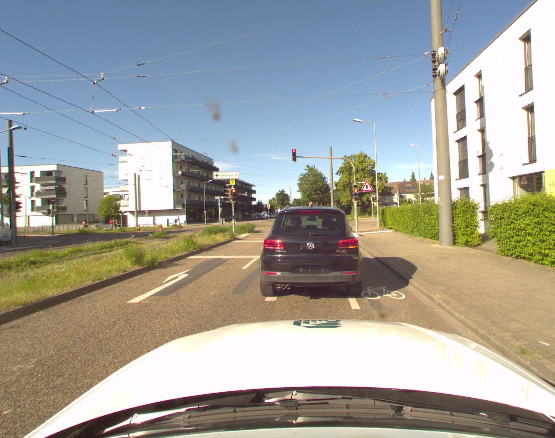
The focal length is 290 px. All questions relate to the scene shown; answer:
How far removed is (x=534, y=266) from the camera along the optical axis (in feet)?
19.6

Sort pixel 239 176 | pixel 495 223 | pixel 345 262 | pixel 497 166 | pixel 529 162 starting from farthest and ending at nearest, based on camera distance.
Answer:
1. pixel 239 176
2. pixel 497 166
3. pixel 529 162
4. pixel 495 223
5. pixel 345 262

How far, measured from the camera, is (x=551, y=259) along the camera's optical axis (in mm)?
5855

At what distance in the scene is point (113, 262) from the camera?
871cm

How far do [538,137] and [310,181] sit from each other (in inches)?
2254

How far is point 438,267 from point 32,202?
263 feet

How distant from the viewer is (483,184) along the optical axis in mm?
13873

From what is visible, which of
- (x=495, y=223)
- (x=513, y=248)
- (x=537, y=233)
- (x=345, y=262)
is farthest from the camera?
(x=495, y=223)

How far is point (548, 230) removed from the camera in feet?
19.2

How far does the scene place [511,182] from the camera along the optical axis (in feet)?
38.3

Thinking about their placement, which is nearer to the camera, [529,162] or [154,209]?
[529,162]

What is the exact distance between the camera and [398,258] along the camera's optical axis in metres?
8.25

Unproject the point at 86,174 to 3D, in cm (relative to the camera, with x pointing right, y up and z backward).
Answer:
(-4275, 1006, -7218)

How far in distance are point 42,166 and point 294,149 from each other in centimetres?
6686

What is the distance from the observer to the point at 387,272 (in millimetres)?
7140

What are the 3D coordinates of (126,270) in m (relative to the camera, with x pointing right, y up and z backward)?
(-3.71, -1.26, -7.90)

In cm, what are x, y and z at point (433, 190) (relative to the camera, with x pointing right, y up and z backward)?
(3235, 587, -5658)

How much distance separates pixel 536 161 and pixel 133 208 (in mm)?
63337

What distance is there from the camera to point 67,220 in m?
67.5

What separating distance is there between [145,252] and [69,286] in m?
2.38

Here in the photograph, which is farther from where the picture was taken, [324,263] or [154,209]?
[154,209]

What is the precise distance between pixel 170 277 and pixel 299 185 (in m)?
63.8

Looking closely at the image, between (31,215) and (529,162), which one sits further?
(31,215)
